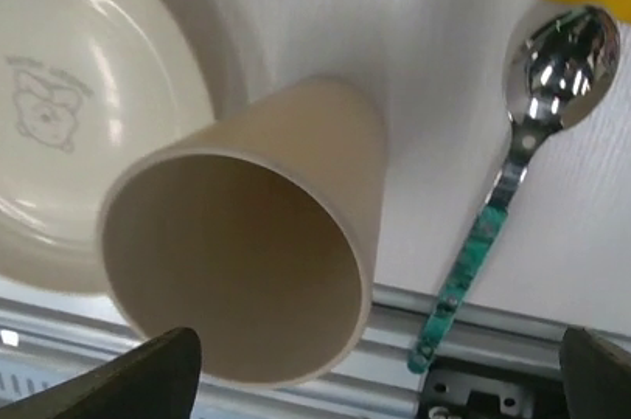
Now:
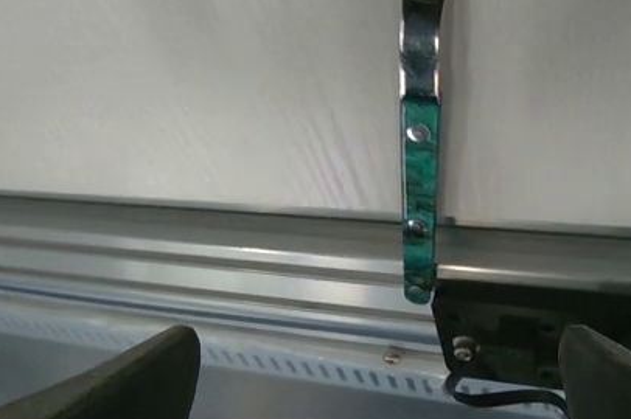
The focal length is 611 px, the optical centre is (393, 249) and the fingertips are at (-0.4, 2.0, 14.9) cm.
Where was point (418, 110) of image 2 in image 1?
[495, 214]
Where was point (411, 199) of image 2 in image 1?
[456, 278]
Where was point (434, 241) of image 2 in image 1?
[453, 317]
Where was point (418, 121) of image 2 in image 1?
[491, 221]
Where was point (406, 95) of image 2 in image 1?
[489, 203]
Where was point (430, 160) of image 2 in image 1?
[485, 251]
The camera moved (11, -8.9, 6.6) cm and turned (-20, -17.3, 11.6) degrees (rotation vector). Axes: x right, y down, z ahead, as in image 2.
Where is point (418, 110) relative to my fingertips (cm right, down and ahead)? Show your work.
Same point in image 1: (495, 214)
Lens distortion: small
Corrected for the turn = (495, 214) rotated by (20, 17.3, -11.6) degrees = (687, -78)
Disparity in x = 687 - 418 = 269 px
Pixels from centre = 687 - 393 = 294 px
Depth = (focal length · move right - pixels from centre · move ahead) / disparity = (611 · 11 - 294 · 6.6) / 269 = (6721 - 1940.4) / 269 = 4780.6 / 269 = 17.8 cm
Right of the camera = (x - centre x) · depth / focal length = (418 - 393) · 17.8 / 611 = 0.7 cm
Down from the camera = (y - centre y) · depth / focal length = (110 - 249) · 17.8 / 611 = -4.0 cm
Offset = (right, down, depth) - fingertips = (0.7, -4.0, 17.8) - (-0.4, 2.0, 14.9) = (1.1, -6.0, 2.9) cm
Would closing now pinch that exact spot? no
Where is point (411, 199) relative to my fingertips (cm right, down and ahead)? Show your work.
Same point in image 1: (456, 278)
Lens distortion: small
Corrected for the turn = (456, 278) rotated by (20, 17.3, -11.6) degrees = (646, 15)
Disparity in x = 646 - 411 = 235 px
Pixels from centre = 646 - 393 = 253 px
Depth = (focal length · move right - pixels from centre · move ahead) / disparity = (611 · 11 - 253 · 6.6) / 235 = (6721 - 1669.8) / 235 = 5051.2 / 235 = 21.5 cm
Right of the camera = (x - centre x) · depth / focal length = (411 - 393) · 21.5 / 611 = 0.6 cm
Down from the camera = (y - centre y) · depth / focal length = (199 - 249) · 21.5 / 611 = -1.8 cm
Offset = (right, down, depth) - fingertips = (0.6, -1.8, 21.5) - (-0.4, 2.0, 14.9) = (1.0, -3.8, 6.6) cm
Would closing now pinch that exact spot? no
